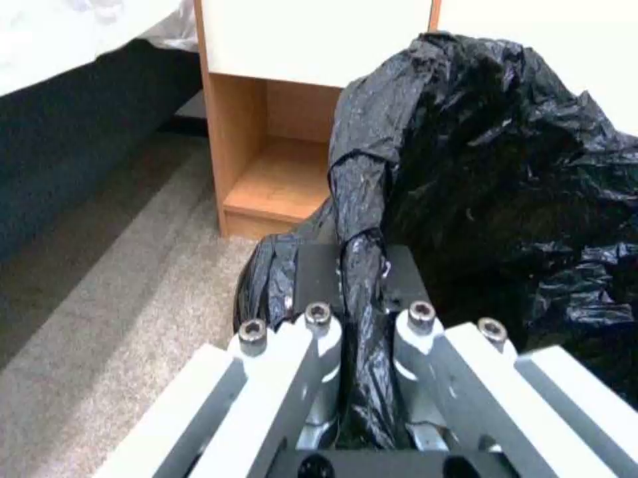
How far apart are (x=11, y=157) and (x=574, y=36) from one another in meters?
0.77

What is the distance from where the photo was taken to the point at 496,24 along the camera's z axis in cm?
48.0

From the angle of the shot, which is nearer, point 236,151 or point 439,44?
point 439,44

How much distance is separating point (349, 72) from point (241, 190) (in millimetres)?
333

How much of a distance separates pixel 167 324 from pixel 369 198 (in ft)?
1.82

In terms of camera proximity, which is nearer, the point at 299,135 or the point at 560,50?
the point at 560,50

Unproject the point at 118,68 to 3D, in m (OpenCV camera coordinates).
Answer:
(-0.329, -0.211, 0.529)

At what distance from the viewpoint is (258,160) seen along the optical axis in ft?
2.72

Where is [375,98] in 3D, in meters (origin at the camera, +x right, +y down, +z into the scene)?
(0.025, -0.047, 0.143)

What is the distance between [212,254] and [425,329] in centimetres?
66.3

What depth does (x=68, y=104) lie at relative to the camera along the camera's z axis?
1.471ft

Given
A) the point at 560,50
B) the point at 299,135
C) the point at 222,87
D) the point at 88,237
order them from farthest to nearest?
1. the point at 299,135
2. the point at 88,237
3. the point at 222,87
4. the point at 560,50

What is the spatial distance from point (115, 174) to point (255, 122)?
42.6 centimetres

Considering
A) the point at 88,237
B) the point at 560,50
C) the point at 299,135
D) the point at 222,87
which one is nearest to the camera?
the point at 560,50

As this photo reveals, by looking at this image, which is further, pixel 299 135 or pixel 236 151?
pixel 299 135

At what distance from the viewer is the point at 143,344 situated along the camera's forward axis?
21.67 inches

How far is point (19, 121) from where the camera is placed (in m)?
0.39

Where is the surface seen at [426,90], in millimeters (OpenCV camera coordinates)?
(49, -50, 146)

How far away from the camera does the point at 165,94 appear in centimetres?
66.3

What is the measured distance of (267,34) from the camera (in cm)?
52.2

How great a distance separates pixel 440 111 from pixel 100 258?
749mm

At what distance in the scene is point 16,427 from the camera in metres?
0.46

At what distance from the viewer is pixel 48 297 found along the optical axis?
60.9 cm
